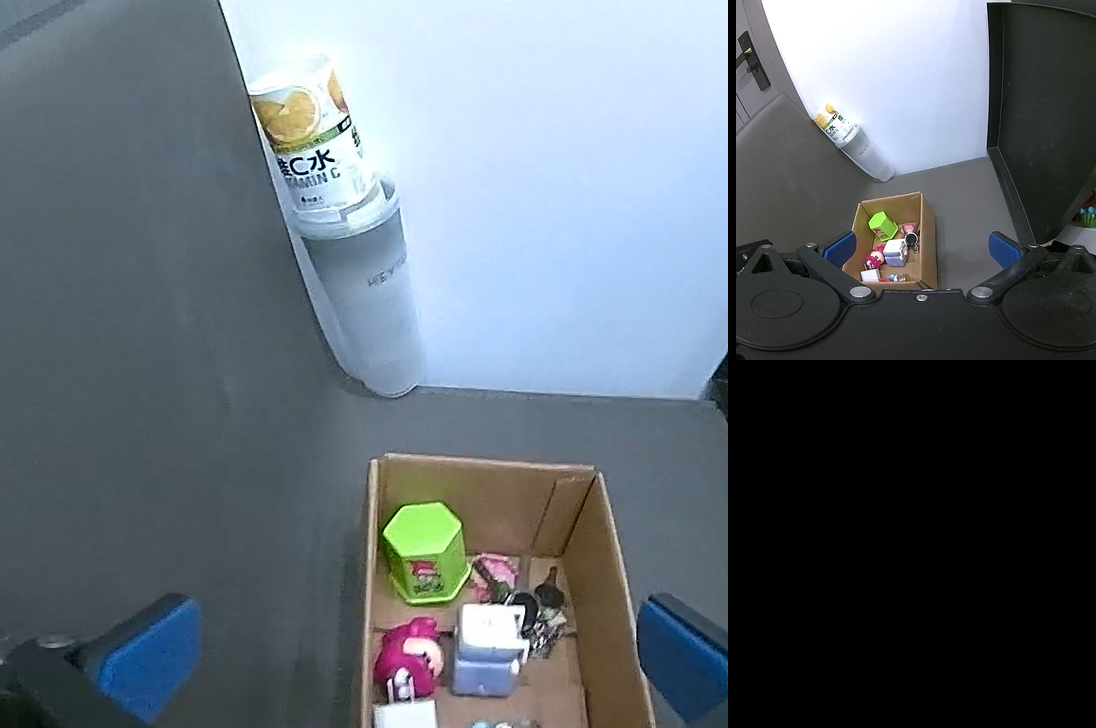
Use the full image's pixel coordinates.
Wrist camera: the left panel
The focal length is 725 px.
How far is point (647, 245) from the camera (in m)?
0.563
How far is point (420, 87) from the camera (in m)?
0.473
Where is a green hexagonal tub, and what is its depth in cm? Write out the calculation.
Position in the image: (424, 551)
Edges: (413, 504), (435, 603)
Size in the image = √((435 - 413)² + (603 - 504)²) = 101 px
Physical size ≈ 7.0 cm
Distance from the camera = focal length × physical size / size in the image = 725 × 7.0 / 101 = 50.2 cm
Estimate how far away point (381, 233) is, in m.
0.508
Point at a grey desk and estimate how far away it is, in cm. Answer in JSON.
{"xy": [665, 446], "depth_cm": 61.7}
